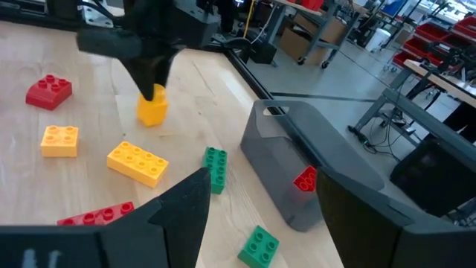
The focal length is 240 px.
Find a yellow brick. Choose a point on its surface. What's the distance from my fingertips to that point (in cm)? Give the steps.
Where the fingertips would meet: pixel (263, 176), depth ≈ 10.9 cm
Yellow brick: pixel (131, 160), depth ≈ 28.0 cm
Forward = object depth - fingertip depth = 28.0 - 10.9 = 17.1 cm
Right of the fingertips ≈ -13.7 cm
Down from the fingertips ≈ 1.0 cm
Distance = √(forward² + right² + down²) = √(17.1² + (-13.7)² + 1.0²) = 21.9 cm
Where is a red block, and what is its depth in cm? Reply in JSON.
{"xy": [50, 91], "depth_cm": 31.1}
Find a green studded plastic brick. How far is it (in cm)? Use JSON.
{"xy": [216, 155], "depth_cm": 34.0}
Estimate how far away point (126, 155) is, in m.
0.286
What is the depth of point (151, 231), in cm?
5.4
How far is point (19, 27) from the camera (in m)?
0.417
